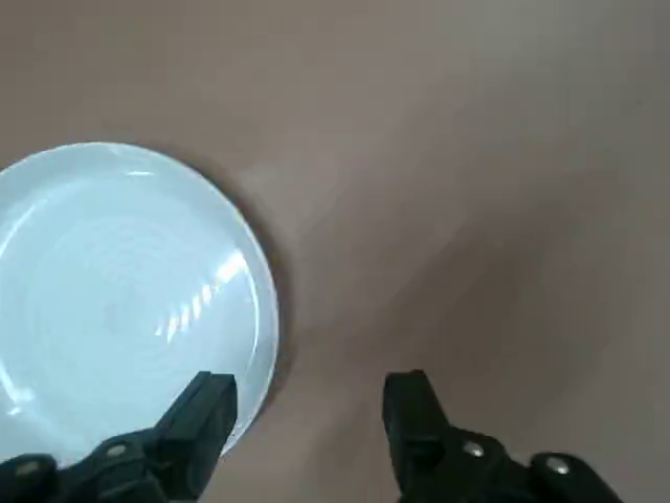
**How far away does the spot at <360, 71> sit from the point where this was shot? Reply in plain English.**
Close to 214 mm.

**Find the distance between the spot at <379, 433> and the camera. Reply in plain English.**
About 223 mm from the camera.

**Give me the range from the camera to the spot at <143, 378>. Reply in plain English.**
I'd estimate 227 mm.

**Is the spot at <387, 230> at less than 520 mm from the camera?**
Yep

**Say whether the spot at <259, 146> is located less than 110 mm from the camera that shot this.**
Nope

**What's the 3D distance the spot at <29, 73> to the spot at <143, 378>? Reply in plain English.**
It comes to 182 mm.

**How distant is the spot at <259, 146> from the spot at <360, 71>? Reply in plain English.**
Close to 67 mm.

